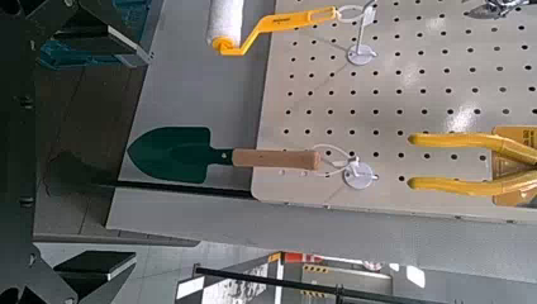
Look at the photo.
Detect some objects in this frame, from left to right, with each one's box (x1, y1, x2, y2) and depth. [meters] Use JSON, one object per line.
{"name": "teal plastic crate", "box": [38, 0, 151, 70], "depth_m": 0.342}
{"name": "green garden trowel", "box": [128, 127, 320, 184], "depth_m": 0.296}
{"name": "yellow paint roller", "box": [206, 0, 337, 56], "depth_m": 0.325}
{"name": "white pegboard", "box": [252, 0, 537, 222], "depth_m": 0.353}
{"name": "yellow handled pliers", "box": [408, 133, 537, 196], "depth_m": 0.227}

